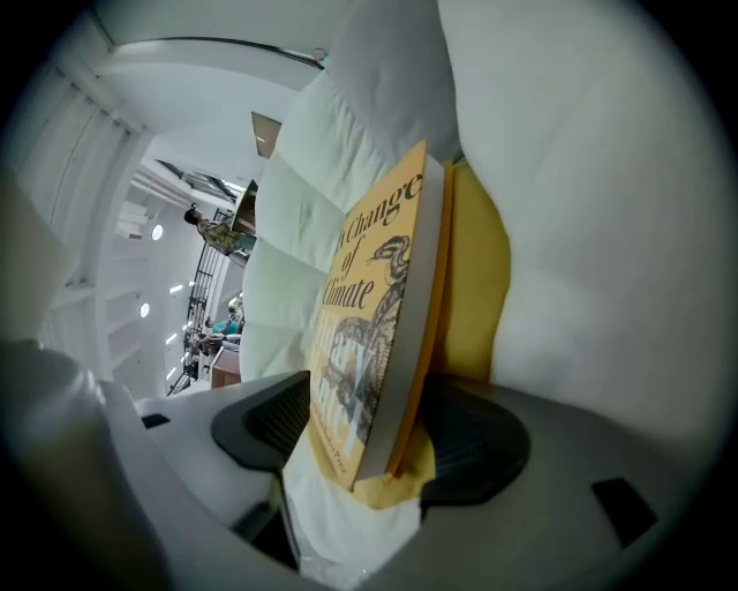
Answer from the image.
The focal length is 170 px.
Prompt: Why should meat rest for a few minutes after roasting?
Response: Resting lets the juices settle back into the meat, so less runs out when it is cut.

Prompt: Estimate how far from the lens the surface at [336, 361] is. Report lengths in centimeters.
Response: 11.2 centimetres.

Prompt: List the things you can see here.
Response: Book, gripper, padded fabric, people, railing, ceiling lights

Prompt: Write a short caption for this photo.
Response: Yellow book between gripper fingers

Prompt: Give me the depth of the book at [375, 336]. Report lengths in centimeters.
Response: 8.7 centimetres.

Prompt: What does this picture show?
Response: A gripper's dark pads are on either side of a yellow book with a snake on its cover, next to pale padded fabric, with people in a bright white room behind.

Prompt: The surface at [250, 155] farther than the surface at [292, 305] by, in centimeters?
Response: 94.6 centimetres.

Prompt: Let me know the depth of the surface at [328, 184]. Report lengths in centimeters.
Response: 31.6 centimetres.

